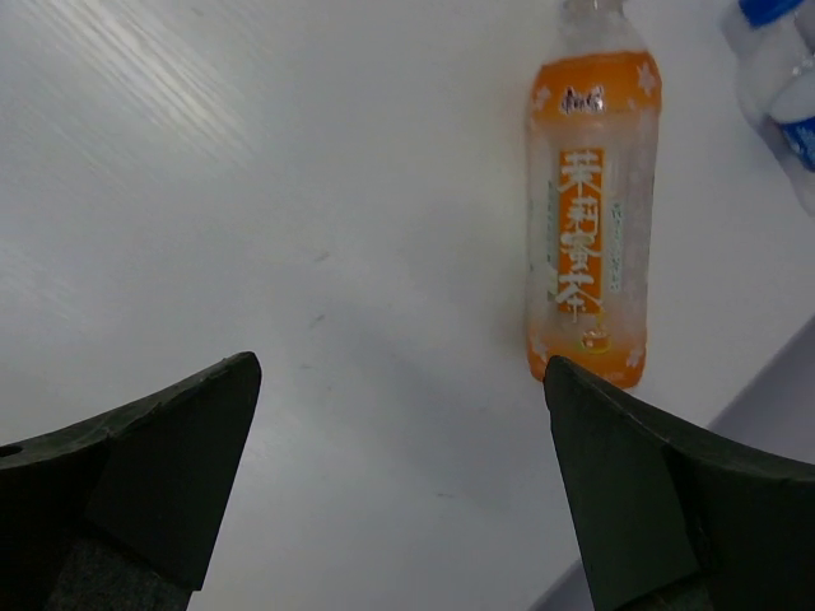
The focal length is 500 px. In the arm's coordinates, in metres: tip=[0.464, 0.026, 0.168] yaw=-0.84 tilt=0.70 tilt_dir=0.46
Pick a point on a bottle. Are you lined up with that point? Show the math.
Bottle: pixel (595, 102)
Going straight down, the gripper lands at: (355, 284)
Error right in the picture ≈ 0.110 m
Error up in the picture ≈ 0.094 m
Picture right, in the arm's axes = (cos(yaw), sin(yaw)) = (cos(-0.84), sin(-0.84)) = (0.667, -0.745)
Picture up, in the arm's axes = (-sin(yaw), cos(yaw)) = (0.745, 0.667)
Move = error right * picture right + error up * picture up = 0.110 * (0.667, -0.745) + 0.094 * (0.745, 0.667) = (0.143, -0.019) m
New position = tip + move = (0.464, 0.026) + (0.143, -0.019) = (0.607, 0.007) m
Length of the move = sqrt(0.143^2 + (-0.019)^2) = 0.144 m
Lined up (within 0.02 m)? 0.144 >= 0.02, so no
